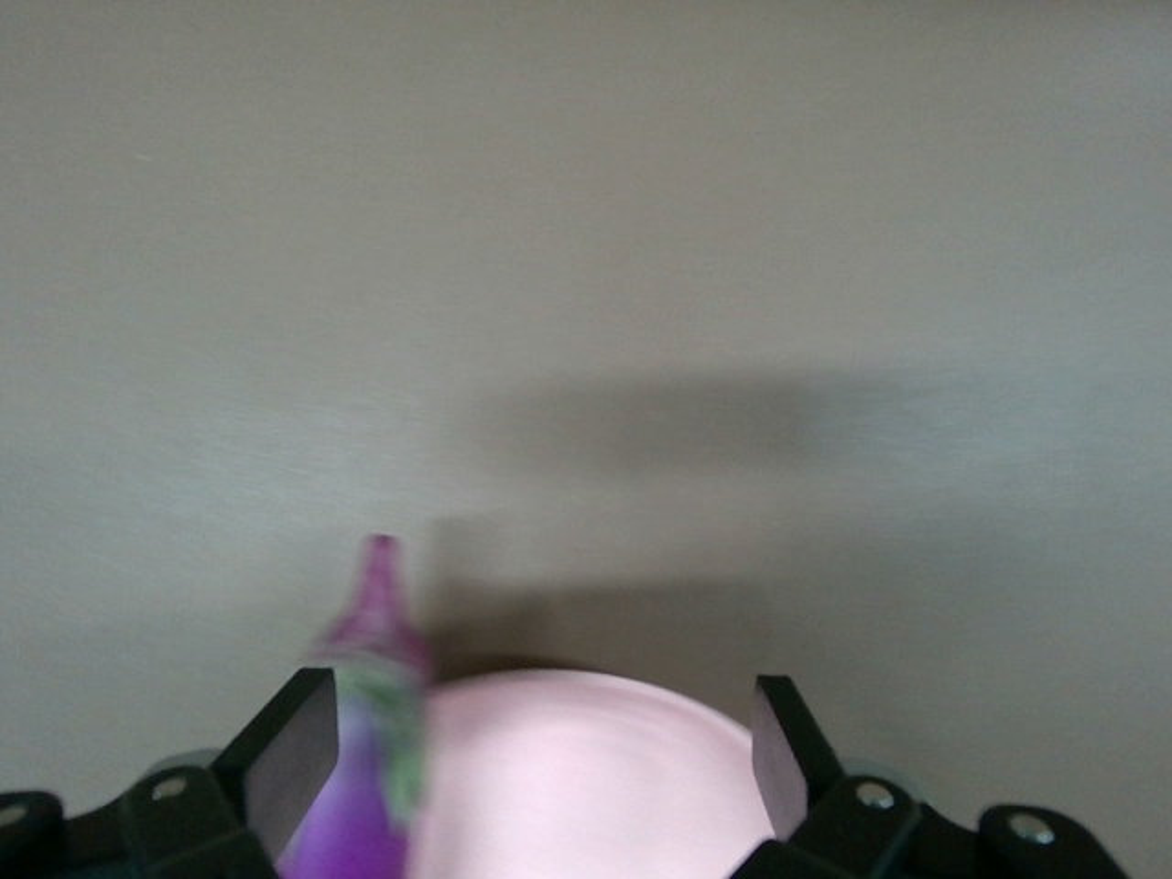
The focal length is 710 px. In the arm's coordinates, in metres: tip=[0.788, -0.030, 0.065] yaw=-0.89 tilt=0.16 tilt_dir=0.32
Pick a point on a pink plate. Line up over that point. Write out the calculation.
Pink plate: at (563, 773)
Where the gripper would land: (549, 667)
Error right in the picture: about 0.004 m
Error up in the picture: about -0.037 m
Picture right, in the arm's axes = (cos(yaw), sin(yaw)) = (cos(-0.89), sin(-0.89)) = (0.629, -0.777)
Picture up, in the arm's axes = (-sin(yaw), cos(yaw)) = (0.777, 0.629)
Move = error right * picture right + error up * picture up = 0.004 * (0.629, -0.777) + (-0.037) * (0.777, 0.629) = (-0.026, -0.026) m
Target = tip + move = (0.788, -0.030) + (-0.026, -0.026) = (0.762, -0.056) m
Length of the move = sqrt((-0.026)^2 + (-0.026)^2) = 0.037 m
Already lined up (within 0.02 m)? 0.037 >= 0.02, so no
